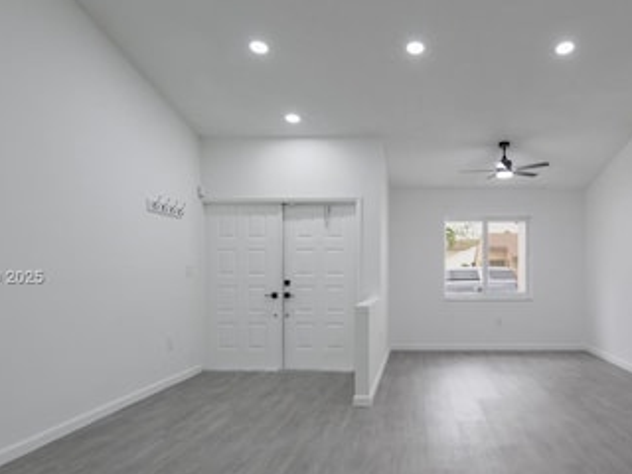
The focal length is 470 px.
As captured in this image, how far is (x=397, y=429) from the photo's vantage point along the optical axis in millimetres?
3587

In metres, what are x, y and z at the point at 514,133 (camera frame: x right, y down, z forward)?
(2.56, -1.32, 5.74)

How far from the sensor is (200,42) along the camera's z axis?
16.1 feet

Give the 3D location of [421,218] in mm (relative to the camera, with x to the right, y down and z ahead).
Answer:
(1862, -300, 7890)

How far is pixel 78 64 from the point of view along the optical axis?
4596 millimetres

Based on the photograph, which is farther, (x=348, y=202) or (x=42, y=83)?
(x=348, y=202)

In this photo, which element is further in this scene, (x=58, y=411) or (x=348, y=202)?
(x=348, y=202)

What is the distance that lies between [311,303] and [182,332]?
5.05 ft

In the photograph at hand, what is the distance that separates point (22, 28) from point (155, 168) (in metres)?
1.78

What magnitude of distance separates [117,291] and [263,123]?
2.56 metres

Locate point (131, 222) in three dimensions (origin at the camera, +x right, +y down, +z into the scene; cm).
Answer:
(-169, -10, 517)

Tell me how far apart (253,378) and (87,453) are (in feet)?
8.15

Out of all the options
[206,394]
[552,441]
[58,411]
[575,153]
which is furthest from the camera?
[575,153]

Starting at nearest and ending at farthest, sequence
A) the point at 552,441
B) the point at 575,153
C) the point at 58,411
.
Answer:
the point at 552,441 < the point at 58,411 < the point at 575,153

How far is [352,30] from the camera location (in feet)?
14.5

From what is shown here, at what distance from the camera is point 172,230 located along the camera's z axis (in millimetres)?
5923

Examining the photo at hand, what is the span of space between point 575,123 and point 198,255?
5.00m

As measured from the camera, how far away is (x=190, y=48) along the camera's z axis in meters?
5.01

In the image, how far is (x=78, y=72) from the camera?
181 inches

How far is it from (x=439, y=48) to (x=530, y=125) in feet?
6.09

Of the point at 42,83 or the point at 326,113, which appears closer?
the point at 42,83

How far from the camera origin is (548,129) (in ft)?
18.2

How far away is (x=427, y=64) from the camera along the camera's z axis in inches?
183
